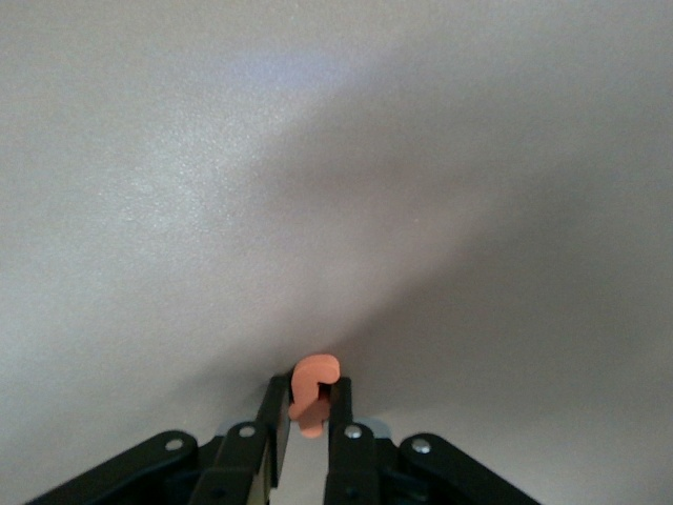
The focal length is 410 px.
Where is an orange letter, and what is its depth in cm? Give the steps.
Position in the image: (310, 392)
Edge pixels: (300, 430), (322, 354)
Size in the image = sqrt((322 - 300)**2 + (430 - 354)**2) = 79 px
Real size ~ 3.2 cm
Depth = focal length * real size / size in the image = 410 * 3.2 / 79 = 16.6 cm
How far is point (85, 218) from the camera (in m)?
0.148
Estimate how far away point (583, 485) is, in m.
0.167
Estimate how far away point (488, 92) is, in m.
0.137
